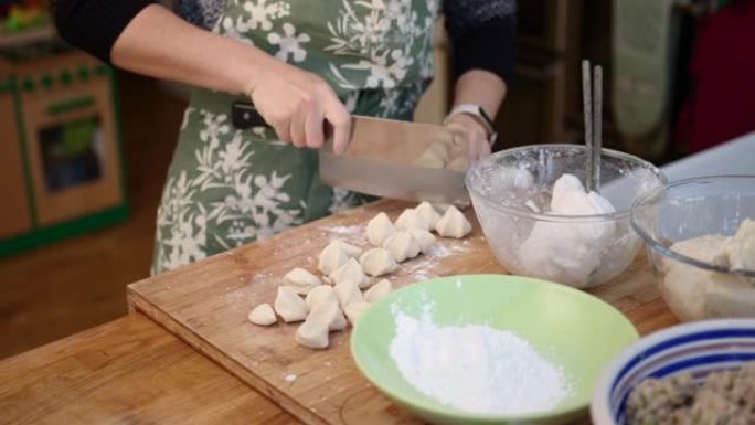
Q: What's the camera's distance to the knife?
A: approximately 1.96 m
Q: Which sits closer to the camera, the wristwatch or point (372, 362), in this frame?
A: point (372, 362)
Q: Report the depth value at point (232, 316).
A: approximately 1.72 m
